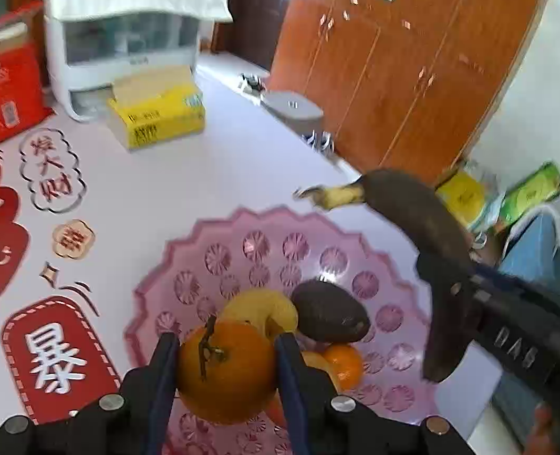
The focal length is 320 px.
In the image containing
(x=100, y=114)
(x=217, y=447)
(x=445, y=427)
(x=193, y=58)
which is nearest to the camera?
(x=445, y=427)

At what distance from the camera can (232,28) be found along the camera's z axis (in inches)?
109.54

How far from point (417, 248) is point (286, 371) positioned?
0.12m

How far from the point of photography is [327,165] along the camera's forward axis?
0.54 metres

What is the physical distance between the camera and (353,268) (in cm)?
33.3

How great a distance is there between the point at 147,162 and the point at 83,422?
418mm

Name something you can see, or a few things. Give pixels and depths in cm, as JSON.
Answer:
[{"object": "yellow box", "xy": [161, 114], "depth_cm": 42.6}, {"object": "pink plate", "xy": [260, 241], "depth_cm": 31.9}, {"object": "tablecloth", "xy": [250, 167], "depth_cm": 47.4}, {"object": "yellow fruit", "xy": [260, 307], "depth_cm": 25.1}, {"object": "dark brown fruit", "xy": [329, 309], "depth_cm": 27.2}, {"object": "white appliance", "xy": [124, 42], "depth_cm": 40.4}]

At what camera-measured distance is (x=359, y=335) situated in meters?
0.27

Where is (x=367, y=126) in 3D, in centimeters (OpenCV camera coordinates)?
(52.8, -59.2, 178.7)

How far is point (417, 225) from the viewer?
167 millimetres

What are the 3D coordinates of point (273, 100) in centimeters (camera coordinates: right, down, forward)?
(-1.3, -58.3, 140.2)

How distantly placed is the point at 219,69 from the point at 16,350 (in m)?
2.81

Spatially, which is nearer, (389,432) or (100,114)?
(389,432)

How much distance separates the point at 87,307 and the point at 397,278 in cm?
31.3

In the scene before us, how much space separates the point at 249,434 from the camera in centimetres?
21.6

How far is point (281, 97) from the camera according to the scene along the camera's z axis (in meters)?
1.45

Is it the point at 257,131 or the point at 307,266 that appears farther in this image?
the point at 257,131

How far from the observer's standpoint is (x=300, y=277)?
1.092 feet
